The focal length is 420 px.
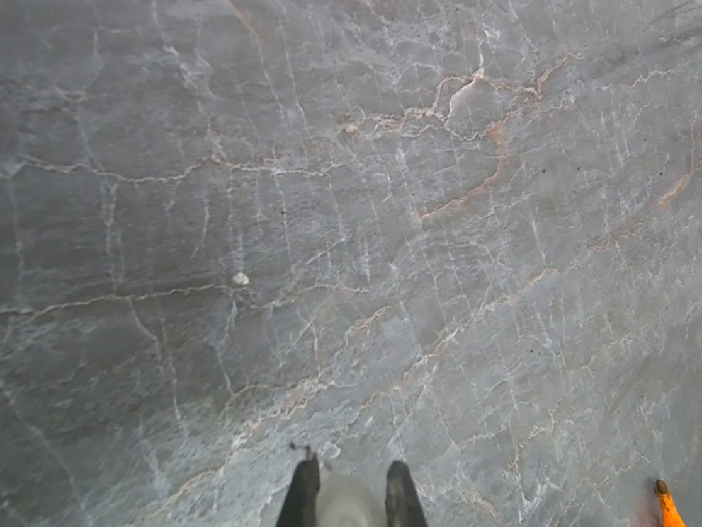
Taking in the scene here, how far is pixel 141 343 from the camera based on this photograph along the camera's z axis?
112mm

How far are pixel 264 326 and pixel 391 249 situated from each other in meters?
0.057

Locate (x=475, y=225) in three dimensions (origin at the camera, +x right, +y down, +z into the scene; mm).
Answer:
(56, -16, 189)

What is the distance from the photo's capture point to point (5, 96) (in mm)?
98

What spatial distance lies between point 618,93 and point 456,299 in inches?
8.07

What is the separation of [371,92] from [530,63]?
0.373 ft

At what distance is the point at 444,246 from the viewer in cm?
17.8

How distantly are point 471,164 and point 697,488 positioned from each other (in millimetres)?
307

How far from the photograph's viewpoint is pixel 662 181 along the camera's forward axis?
309mm

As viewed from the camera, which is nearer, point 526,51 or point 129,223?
point 129,223

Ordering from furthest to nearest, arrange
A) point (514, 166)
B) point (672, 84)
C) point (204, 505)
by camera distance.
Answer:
1. point (672, 84)
2. point (514, 166)
3. point (204, 505)

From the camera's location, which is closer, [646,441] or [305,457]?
[305,457]

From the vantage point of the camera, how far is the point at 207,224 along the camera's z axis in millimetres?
123

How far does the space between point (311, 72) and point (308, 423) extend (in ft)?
0.362

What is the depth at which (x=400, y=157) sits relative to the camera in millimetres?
166

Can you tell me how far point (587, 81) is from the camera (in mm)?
253

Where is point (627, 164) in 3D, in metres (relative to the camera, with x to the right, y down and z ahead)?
(0.184, -0.062, 0.277)

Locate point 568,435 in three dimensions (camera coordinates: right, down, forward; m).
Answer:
(0.113, 0.083, 0.224)

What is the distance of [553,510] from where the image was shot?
0.214 metres

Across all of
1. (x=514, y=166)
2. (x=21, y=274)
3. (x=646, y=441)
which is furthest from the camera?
(x=646, y=441)

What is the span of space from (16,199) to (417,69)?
0.472 ft

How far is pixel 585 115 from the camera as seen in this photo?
250mm

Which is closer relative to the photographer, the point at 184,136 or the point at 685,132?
the point at 184,136
